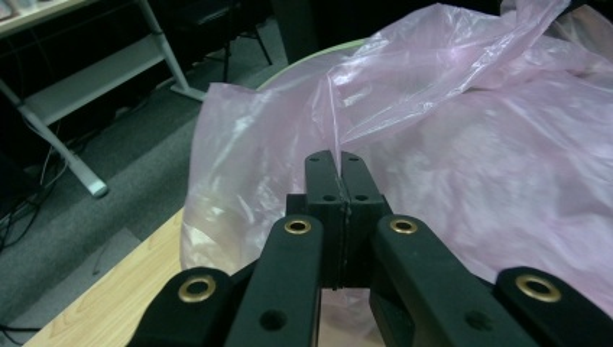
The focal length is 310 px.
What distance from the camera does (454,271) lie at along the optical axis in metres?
0.060

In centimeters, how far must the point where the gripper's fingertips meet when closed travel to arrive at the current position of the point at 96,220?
155.3

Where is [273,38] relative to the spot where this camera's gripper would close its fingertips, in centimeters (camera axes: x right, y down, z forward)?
(-24.7, -103.5, 227.0)

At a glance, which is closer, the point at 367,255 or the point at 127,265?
the point at 367,255

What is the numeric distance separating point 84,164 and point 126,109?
19.19 inches

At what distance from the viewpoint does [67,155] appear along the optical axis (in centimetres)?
156.2

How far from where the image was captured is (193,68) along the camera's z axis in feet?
7.253

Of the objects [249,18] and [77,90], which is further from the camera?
[249,18]

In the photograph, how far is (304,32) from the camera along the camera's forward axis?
4.679 feet

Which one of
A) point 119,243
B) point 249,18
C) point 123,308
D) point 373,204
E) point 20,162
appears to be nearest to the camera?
point 373,204

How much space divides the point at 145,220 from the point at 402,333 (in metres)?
1.428

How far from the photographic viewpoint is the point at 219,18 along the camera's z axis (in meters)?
1.732

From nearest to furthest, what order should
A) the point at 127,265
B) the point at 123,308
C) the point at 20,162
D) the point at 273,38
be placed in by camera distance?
the point at 123,308
the point at 127,265
the point at 20,162
the point at 273,38

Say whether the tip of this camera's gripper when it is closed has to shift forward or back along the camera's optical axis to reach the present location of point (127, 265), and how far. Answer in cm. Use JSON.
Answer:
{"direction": "forward", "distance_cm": 25.8}

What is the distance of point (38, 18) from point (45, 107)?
1.917ft

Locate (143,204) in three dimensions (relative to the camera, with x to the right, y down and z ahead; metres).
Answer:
(-0.710, 0.139, 1.373)

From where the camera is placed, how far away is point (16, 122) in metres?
1.424

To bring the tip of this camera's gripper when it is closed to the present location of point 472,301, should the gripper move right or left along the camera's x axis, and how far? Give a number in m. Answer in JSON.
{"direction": "right", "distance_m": 0.017}

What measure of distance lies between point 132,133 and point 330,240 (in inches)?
77.68

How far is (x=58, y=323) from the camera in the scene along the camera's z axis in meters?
0.332

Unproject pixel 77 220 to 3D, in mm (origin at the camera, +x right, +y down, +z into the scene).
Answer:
(-1002, 209, 1366)

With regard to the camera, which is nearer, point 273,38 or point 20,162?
point 20,162

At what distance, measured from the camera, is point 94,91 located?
1607mm

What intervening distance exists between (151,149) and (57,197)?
47.5 centimetres

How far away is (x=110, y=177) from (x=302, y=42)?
3.758ft

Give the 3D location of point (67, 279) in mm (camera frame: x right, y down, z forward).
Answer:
(-893, 401, 1164)

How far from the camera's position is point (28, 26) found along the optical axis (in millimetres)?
1021
